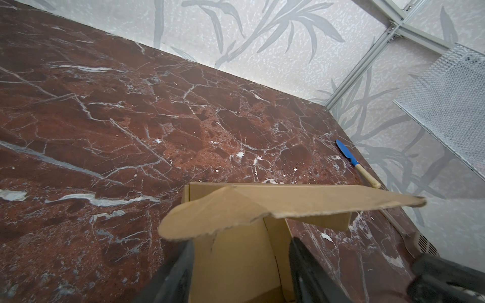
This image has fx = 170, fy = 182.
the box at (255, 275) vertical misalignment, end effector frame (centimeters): down by 18
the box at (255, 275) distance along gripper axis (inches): 3
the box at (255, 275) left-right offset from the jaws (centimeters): right by 2
